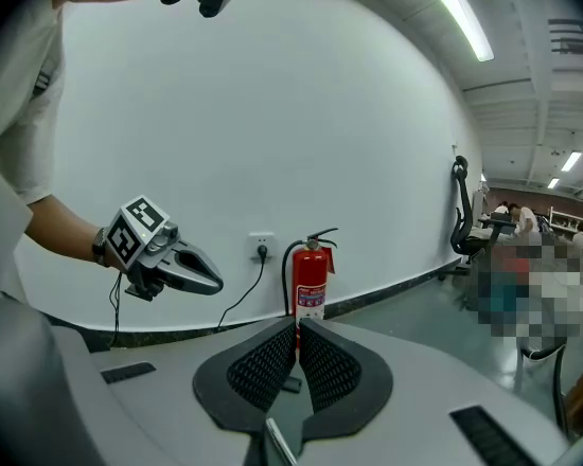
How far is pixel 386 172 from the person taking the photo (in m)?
0.72

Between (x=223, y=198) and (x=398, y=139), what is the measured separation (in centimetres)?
94.5

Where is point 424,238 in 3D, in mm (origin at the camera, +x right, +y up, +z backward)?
(1000, -38, -988)

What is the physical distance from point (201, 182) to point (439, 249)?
5.948 ft

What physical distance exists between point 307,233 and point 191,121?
571mm

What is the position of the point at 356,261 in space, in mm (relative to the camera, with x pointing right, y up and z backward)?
(324, -139, -750)

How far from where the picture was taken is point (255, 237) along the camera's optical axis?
21.70 inches

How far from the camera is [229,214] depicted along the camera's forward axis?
1.678 ft

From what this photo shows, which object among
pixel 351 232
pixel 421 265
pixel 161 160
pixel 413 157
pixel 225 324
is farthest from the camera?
pixel 421 265

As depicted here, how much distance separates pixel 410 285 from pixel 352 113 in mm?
1223

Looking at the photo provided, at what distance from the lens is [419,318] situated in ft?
2.30

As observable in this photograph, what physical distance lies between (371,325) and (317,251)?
547 mm

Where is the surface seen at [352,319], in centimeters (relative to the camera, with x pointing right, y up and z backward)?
(32.1, -45.8, -74.8)

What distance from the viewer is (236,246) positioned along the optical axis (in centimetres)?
53.8

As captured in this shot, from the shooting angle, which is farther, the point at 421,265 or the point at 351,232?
the point at 421,265

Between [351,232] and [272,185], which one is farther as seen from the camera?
[351,232]

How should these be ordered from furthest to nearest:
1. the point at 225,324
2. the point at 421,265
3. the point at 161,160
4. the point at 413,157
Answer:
the point at 421,265
the point at 413,157
the point at 225,324
the point at 161,160

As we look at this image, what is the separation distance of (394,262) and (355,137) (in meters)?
0.76

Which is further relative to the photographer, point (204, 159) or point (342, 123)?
point (342, 123)

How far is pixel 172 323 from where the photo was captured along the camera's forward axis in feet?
1.59

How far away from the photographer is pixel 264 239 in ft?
1.84

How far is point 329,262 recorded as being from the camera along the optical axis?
23.09 inches

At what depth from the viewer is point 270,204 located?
55.4cm
